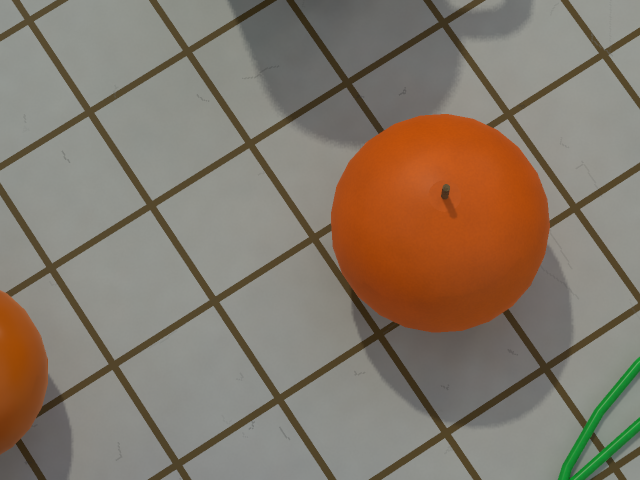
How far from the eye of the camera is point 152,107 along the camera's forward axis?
824 mm

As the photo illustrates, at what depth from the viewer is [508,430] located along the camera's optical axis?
0.792 m

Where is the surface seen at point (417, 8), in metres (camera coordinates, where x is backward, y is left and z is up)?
(-0.833, -0.037, 0.087)

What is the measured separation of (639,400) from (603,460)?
2.6 cm

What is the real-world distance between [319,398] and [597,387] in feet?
0.327

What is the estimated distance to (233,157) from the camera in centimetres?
81.9

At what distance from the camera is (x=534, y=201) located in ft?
2.477

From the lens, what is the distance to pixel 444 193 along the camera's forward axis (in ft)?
2.409

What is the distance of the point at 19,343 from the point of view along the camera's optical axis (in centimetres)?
75.0

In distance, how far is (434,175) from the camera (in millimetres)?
744

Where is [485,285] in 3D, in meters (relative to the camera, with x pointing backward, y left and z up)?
(-0.747, -0.056, -0.015)

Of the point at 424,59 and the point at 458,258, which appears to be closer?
the point at 458,258

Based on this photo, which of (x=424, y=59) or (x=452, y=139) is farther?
(x=424, y=59)

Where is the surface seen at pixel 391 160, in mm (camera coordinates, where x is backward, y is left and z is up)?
(-751, -24, 27)

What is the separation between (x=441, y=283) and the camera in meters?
0.744

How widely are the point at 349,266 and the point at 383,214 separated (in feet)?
0.086

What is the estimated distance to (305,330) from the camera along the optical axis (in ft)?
2.631

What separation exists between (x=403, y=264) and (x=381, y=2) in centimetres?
13.3

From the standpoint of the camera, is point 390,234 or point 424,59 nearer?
point 390,234

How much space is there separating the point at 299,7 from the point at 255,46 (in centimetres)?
2.3
